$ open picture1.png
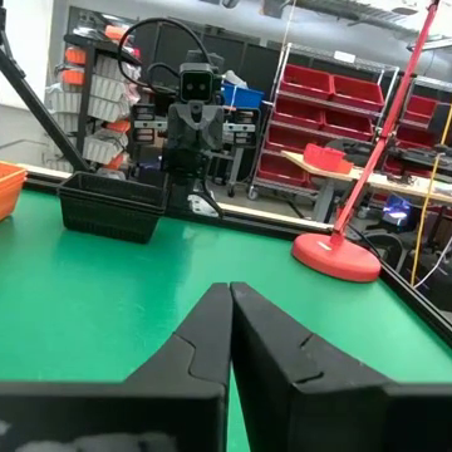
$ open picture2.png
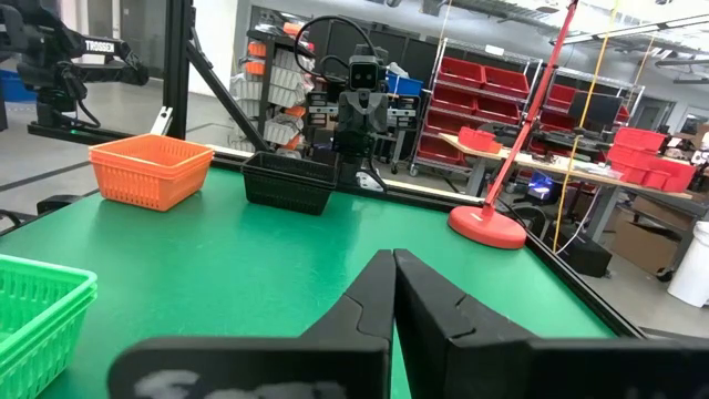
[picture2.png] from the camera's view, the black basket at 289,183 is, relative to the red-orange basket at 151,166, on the right.
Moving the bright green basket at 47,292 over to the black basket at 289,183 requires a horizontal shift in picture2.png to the right.
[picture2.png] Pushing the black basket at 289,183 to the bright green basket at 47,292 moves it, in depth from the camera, closer
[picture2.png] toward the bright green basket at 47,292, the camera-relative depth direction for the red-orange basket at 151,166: closer
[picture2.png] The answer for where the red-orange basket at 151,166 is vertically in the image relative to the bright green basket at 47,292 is up.
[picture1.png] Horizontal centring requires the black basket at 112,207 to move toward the right.
